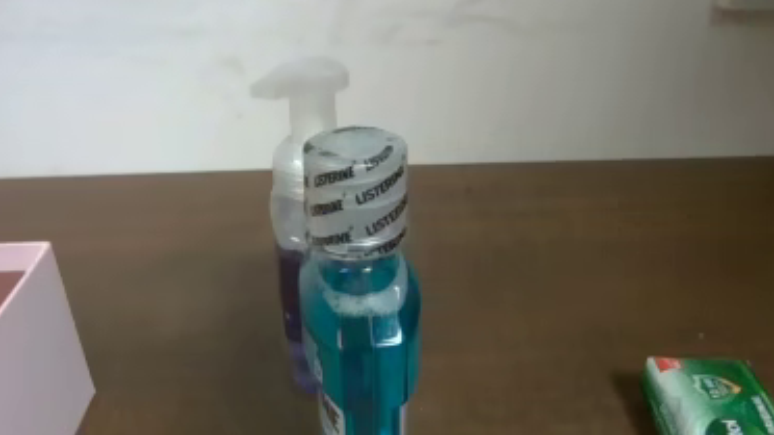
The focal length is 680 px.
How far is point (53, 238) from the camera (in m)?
0.51
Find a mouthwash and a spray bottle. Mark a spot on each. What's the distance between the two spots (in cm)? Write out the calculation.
Mouthwash: at (360, 284), depth ≈ 20.5 cm
Spray bottle: at (304, 82), depth ≈ 59.3 cm
Gap in the image plane ≈ 16.9 cm
Depth gap = 59.3 − 20.5 = 38.8 cm
Total distance = √(gap in the image plane² + depth gap²) = √(16.9² + 38.8²) = 42.3 cm
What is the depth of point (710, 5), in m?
0.60
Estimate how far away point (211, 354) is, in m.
0.39
